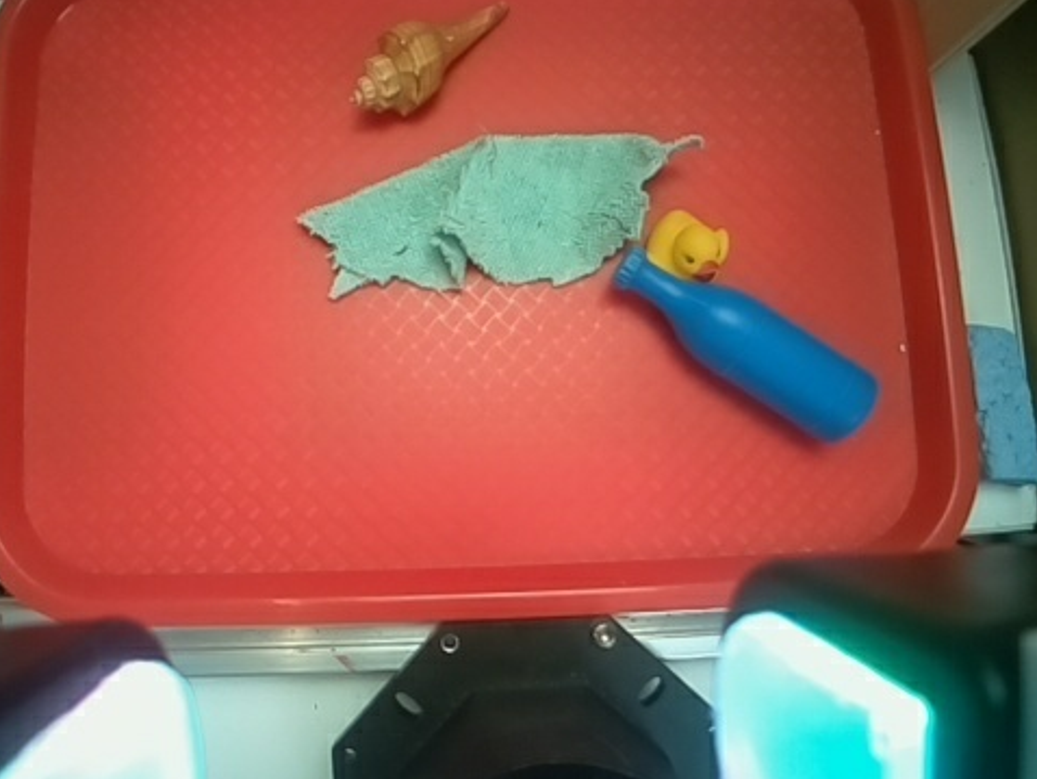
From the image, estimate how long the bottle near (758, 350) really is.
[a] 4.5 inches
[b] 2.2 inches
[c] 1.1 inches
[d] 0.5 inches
[a]
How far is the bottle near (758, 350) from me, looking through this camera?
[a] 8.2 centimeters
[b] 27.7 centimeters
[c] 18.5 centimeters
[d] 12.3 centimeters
[b]
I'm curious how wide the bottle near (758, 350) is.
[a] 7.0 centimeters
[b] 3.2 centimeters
[b]
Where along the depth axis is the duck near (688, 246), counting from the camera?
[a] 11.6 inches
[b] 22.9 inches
[a]
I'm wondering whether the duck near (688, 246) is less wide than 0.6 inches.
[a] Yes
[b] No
[b]
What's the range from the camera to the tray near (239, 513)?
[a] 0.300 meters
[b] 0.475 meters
[a]
